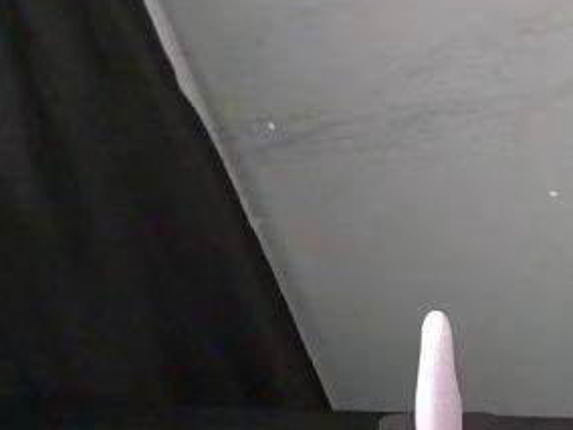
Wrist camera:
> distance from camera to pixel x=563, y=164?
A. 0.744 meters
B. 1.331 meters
A
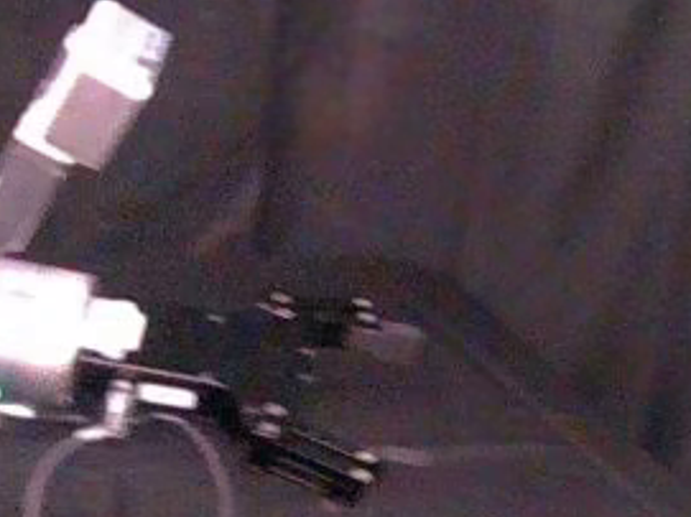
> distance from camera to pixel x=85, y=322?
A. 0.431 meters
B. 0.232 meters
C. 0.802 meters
A
